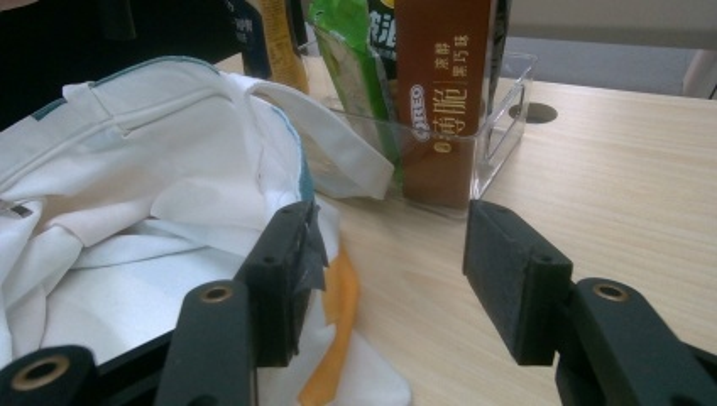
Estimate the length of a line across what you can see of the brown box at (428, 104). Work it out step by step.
Actual size ≈ 5.6 cm
Edge pixels: (398, 104), (484, 104)
Size in pixels = 484 − 398 = 86 px
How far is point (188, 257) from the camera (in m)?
0.291
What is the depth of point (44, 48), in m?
0.890
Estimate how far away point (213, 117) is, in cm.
27.3
